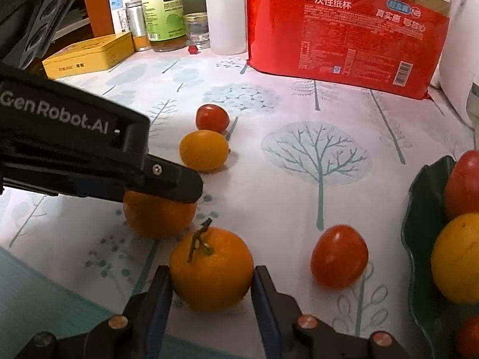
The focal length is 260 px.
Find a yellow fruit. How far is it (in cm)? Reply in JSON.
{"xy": [204, 151], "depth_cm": 18.1}
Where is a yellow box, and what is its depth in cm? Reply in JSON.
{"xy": [93, 55], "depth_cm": 37.5}
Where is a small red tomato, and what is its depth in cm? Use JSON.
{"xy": [338, 262], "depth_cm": 11.8}
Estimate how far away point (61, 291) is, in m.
0.143
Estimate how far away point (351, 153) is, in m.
0.203
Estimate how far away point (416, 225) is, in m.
0.124
